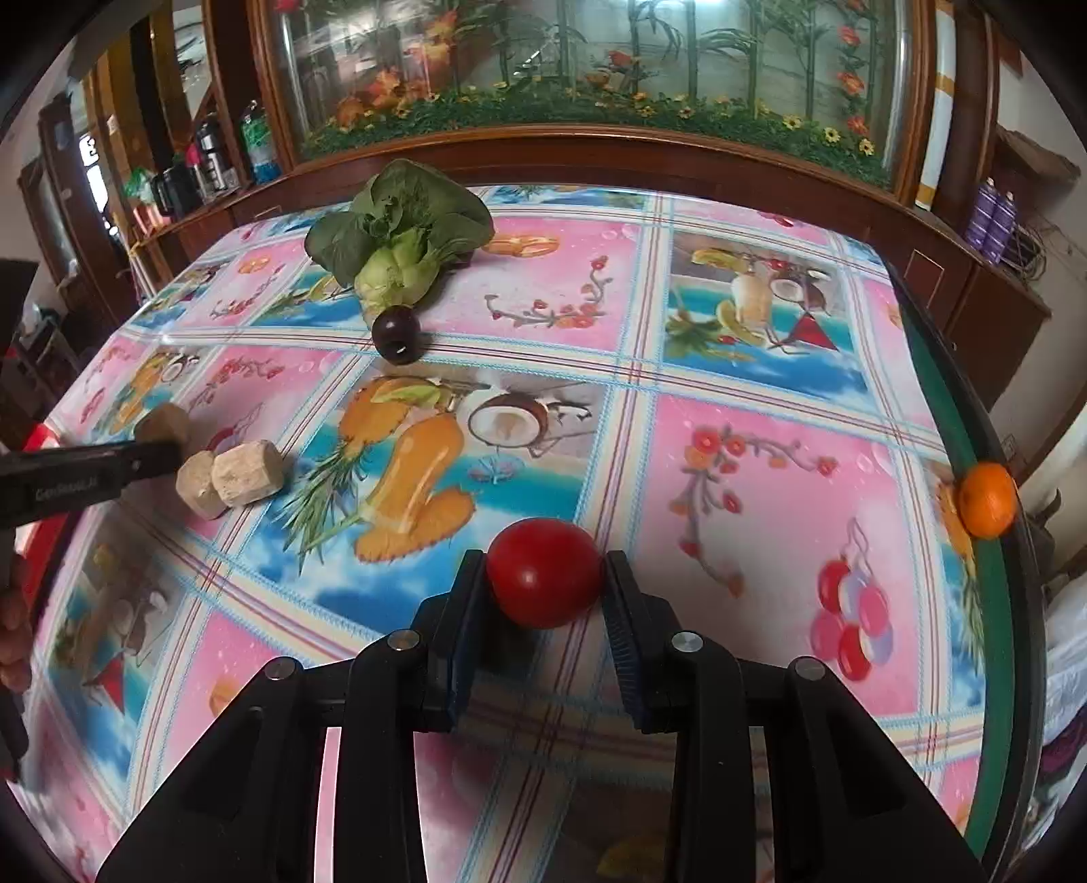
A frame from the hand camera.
If pixel rows were numbered from the bottom of the photo upward, which of the dark plum or the red tomato at (545, 572) would sit on a higher-numbered row?
(1) the red tomato
(2) the dark plum
(2) the dark plum

If a photographer sorted just the dark plum and the red tomato at (545, 572) into near and far layers, would the red tomato at (545, 572) go in the background or the foreground?
(1) the foreground
(2) the background
(1) the foreground

Which side of centre, right or left, is the only one the part of the fruit-print cloth at (714, 407) is absent from?
(1) right
(2) left
(2) left

